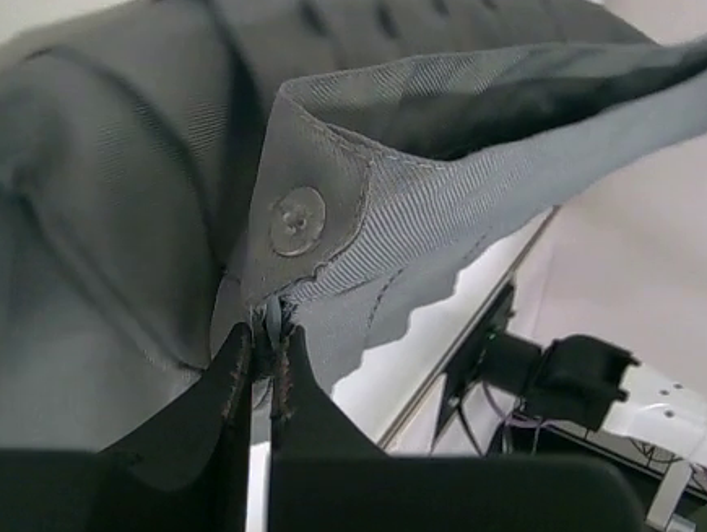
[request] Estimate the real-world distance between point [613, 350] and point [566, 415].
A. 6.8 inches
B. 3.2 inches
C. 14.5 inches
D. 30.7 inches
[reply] B.
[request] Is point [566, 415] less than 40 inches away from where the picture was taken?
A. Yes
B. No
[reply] A.
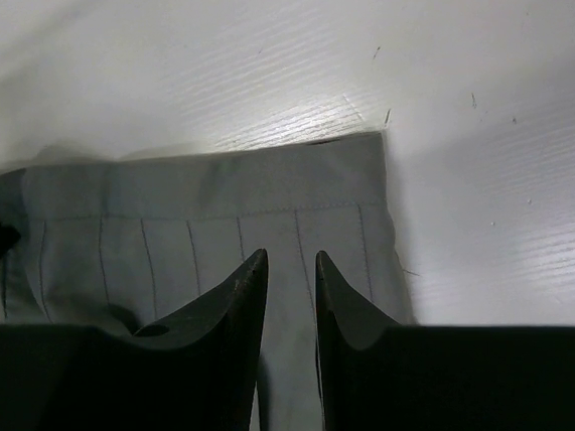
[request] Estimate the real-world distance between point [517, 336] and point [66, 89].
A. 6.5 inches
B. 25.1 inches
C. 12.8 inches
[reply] C.
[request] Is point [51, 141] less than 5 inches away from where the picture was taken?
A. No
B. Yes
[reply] A.
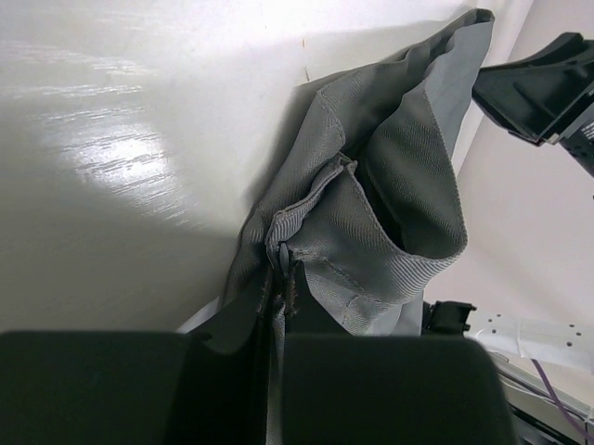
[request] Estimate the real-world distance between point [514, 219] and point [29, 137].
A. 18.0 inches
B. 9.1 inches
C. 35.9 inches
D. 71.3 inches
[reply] C.
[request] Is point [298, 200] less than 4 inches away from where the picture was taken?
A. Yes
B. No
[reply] B.
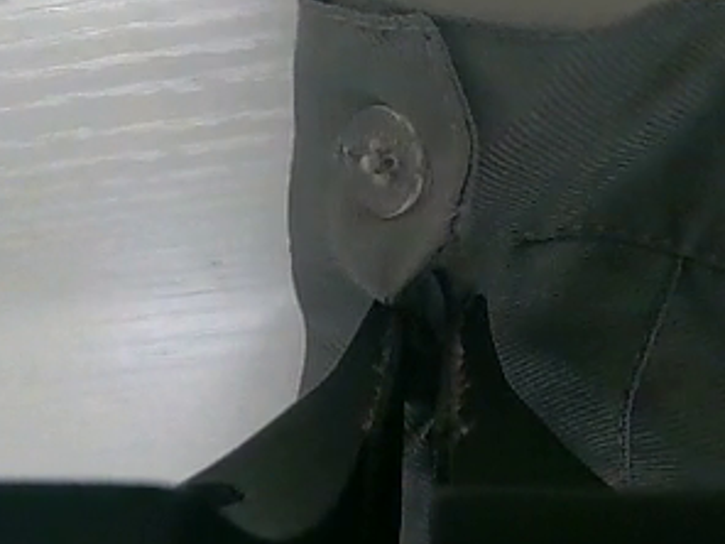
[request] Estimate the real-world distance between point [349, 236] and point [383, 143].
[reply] 0.6 inches
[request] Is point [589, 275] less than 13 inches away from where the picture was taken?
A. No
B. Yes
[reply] B.
